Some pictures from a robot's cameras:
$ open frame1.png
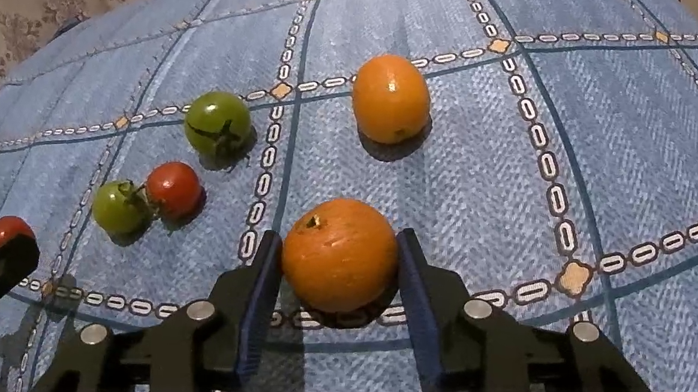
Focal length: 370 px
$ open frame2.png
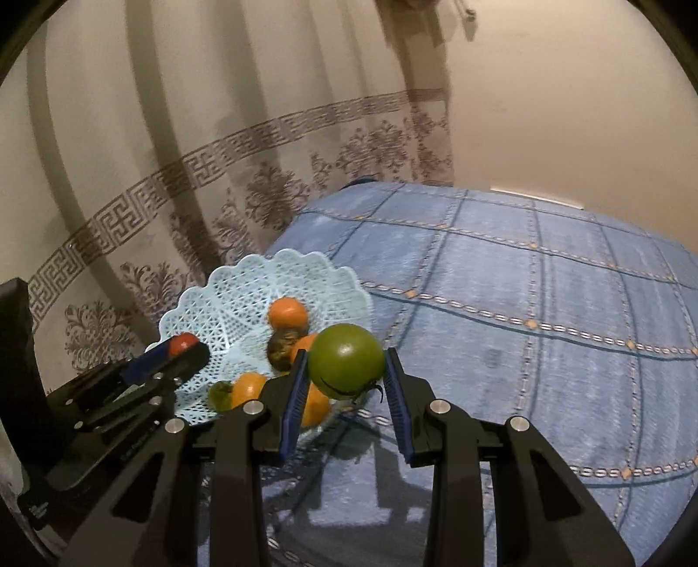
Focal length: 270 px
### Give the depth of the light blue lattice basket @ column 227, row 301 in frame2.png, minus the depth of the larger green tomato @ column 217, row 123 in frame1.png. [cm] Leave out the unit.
10.8

